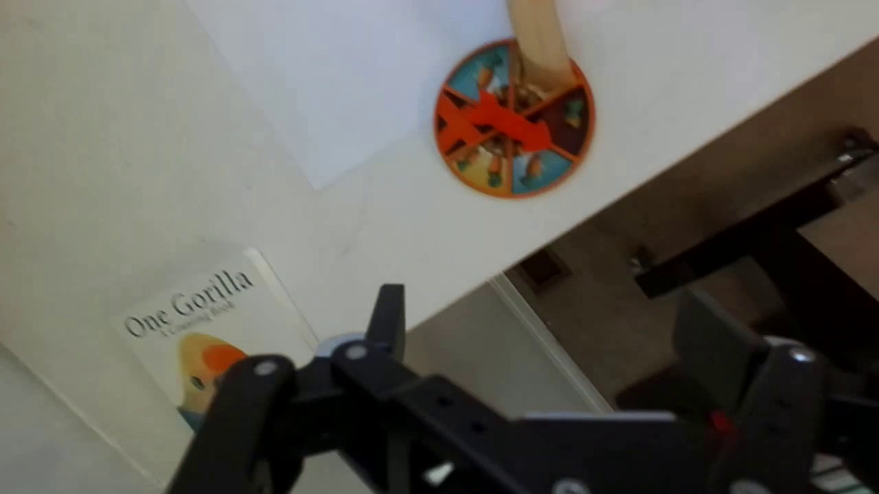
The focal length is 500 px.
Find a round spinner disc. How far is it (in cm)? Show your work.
Location: (543, 171)
Edges: (438, 95), (588, 148)
Size in the image = sqrt((588 - 438)^2 + (148 - 95)^2) = 159 px
True size ≈ 9.6 cm
Distance = focal length * true size / size in the image = 500 * 9.6 / 159 = 30.2 cm
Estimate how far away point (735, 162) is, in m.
1.237
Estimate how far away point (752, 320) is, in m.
1.350
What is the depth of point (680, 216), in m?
1.313
